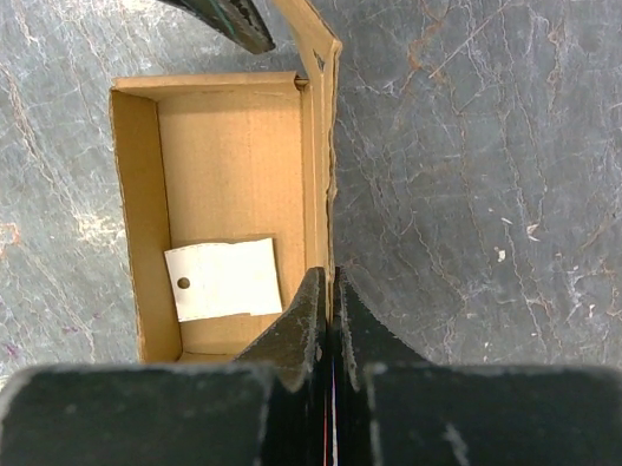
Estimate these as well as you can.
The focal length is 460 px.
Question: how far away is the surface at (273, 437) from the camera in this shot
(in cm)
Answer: 4 cm.

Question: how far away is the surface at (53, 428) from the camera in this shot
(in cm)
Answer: 3 cm.

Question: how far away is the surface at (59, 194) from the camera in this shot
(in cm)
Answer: 29 cm.

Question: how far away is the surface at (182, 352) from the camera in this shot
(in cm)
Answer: 31 cm.

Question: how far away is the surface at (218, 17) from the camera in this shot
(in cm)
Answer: 15 cm.

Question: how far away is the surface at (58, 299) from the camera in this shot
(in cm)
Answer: 31 cm.

